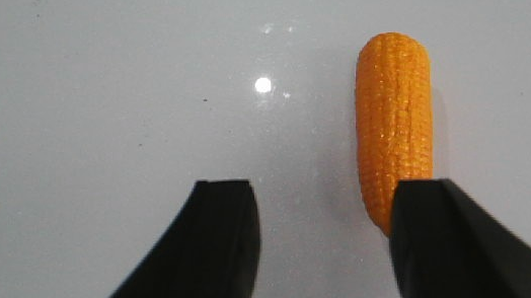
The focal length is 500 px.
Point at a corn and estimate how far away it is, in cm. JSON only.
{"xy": [392, 70], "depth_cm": 32.1}
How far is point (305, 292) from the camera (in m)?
0.306
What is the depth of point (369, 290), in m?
0.301
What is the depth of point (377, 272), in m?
0.305
